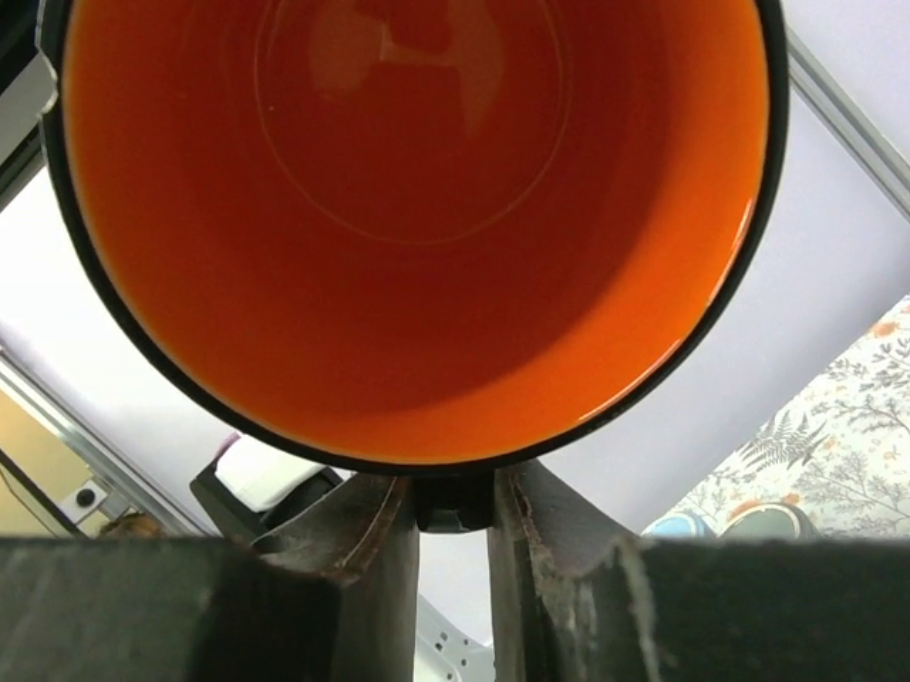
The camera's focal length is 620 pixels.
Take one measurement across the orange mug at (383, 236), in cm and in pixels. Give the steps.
True size ≈ 9.2 cm
Edge pixels: (73, 236), (758, 236)
Size in pixels = 758 - 73 = 685 px
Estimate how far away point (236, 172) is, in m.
0.112
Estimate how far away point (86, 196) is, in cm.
7.6
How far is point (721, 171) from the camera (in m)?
0.094
